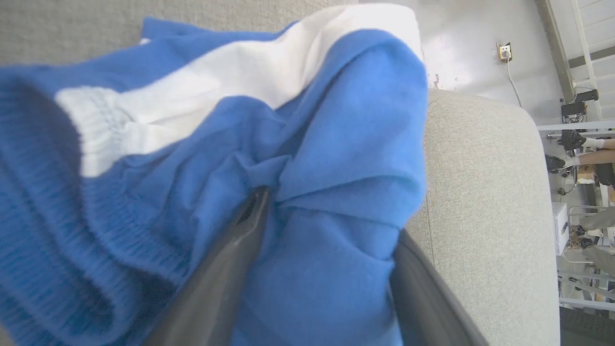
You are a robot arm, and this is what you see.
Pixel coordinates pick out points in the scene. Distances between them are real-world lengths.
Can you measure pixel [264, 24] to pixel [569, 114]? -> 2.68 m
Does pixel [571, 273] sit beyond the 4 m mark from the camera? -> no
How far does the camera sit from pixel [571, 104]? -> 1.79 m
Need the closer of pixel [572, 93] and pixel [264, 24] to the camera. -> pixel [264, 24]
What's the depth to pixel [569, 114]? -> 1.78 m
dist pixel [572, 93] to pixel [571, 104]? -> 0.08 m
